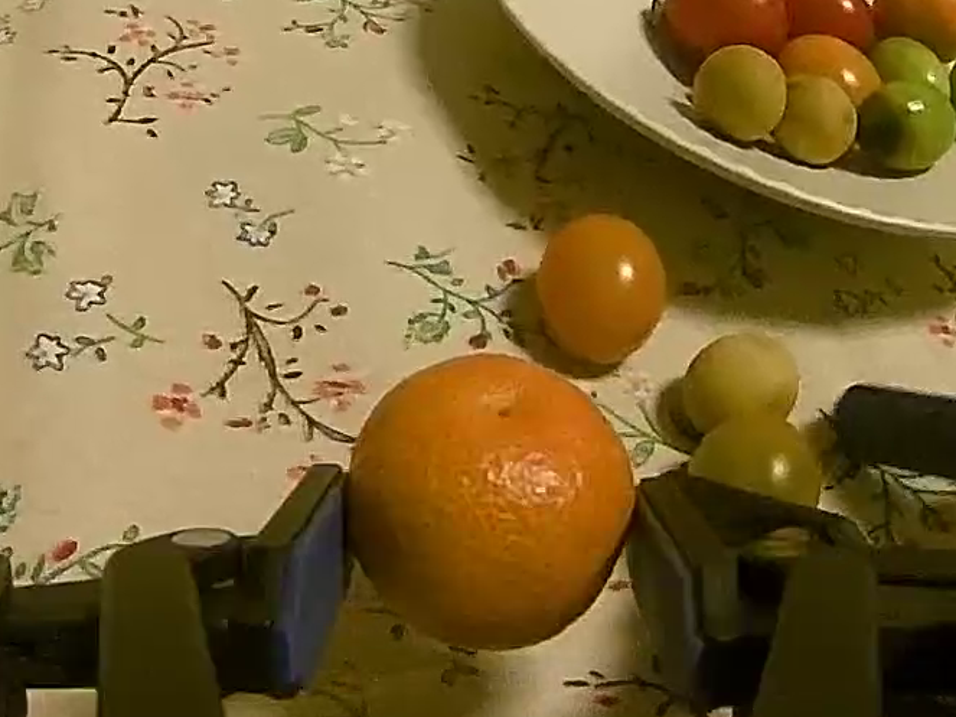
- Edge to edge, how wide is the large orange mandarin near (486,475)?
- 0.038 metres
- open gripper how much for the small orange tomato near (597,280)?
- 0.030 metres
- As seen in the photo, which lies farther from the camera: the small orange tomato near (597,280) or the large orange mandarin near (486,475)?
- the small orange tomato
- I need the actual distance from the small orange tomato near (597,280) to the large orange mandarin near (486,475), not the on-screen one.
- 0.110 metres
